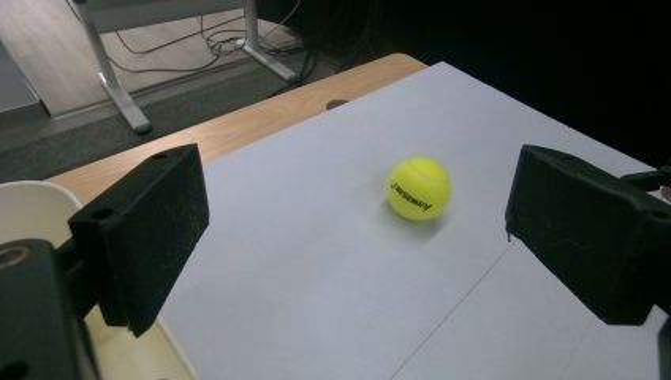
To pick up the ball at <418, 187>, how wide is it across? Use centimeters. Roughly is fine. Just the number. 6
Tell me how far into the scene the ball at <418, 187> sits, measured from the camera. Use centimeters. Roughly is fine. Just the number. 34
